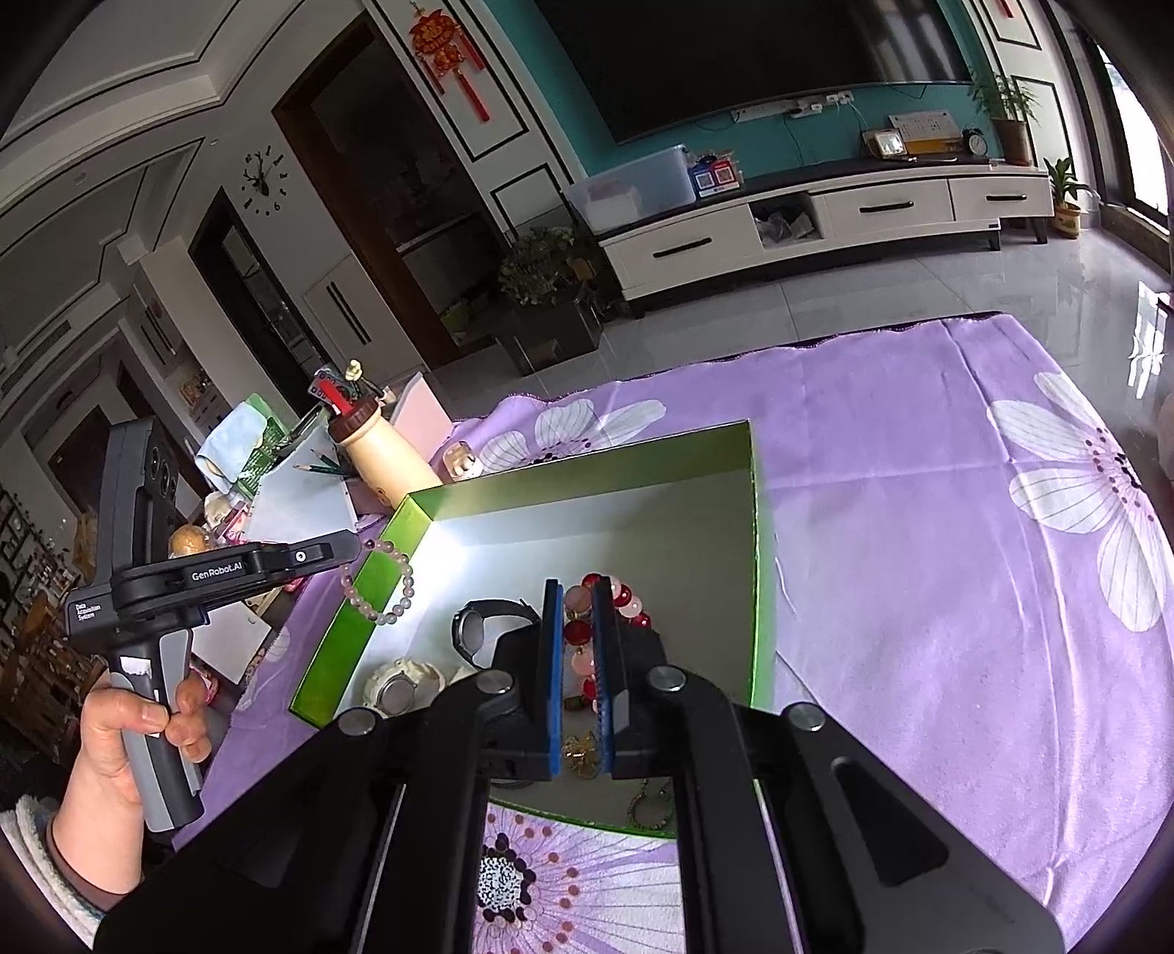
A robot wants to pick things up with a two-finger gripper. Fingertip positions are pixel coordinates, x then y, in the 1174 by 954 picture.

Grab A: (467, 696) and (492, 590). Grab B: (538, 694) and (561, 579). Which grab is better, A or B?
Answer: A

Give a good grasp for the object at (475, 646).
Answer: [[462, 688], [504, 591]]

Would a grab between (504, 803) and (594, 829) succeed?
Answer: No

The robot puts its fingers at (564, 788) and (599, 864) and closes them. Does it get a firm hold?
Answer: Yes

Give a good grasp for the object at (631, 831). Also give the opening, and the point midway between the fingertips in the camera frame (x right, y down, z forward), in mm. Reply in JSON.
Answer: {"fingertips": [[562, 848], [577, 795]], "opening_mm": 26, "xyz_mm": [-4, 140, 145]}

